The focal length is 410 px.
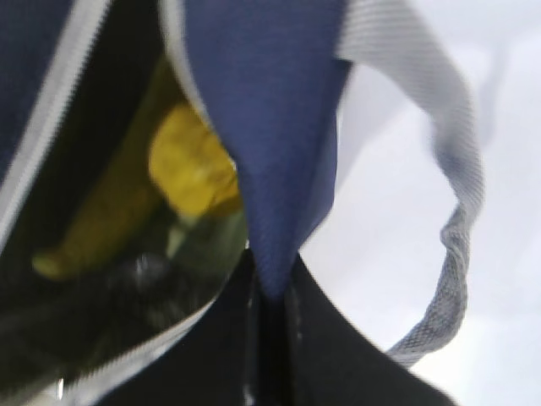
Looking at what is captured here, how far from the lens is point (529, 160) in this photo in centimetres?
28.3

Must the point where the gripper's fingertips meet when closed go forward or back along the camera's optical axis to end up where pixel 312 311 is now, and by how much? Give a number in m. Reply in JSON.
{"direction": "back", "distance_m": 0.038}

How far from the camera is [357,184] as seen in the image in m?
0.312

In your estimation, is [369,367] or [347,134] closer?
[369,367]

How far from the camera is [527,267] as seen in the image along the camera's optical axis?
0.278 meters

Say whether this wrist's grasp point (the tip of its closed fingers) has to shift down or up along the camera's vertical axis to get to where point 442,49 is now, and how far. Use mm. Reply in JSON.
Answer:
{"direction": "up", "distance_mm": 126}

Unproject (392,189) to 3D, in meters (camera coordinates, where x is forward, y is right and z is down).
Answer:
(0.305, 0.088, 0.002)

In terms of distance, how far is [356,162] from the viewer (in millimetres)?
314

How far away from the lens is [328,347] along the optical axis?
7.1 centimetres

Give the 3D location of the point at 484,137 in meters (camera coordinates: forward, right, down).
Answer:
(0.293, 0.149, -0.035)

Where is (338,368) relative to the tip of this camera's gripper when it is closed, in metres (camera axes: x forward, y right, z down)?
(-0.056, 0.011, 0.003)

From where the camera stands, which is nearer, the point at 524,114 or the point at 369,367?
the point at 369,367

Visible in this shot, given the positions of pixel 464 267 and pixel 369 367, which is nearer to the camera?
pixel 369 367

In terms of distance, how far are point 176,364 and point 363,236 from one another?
0.836ft

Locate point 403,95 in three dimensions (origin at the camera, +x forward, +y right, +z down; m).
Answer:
(0.310, 0.098, -0.069)

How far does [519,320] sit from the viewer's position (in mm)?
277

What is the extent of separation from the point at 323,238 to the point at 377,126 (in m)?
0.094

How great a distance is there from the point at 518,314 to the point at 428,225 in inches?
3.14

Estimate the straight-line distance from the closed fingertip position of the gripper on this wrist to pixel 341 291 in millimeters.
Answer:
200

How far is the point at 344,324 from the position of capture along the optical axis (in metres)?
0.079

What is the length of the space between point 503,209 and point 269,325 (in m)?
0.251

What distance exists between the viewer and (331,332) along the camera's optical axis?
76mm

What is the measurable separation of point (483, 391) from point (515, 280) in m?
0.077

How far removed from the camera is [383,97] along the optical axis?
314mm

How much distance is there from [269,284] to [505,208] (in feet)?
0.814
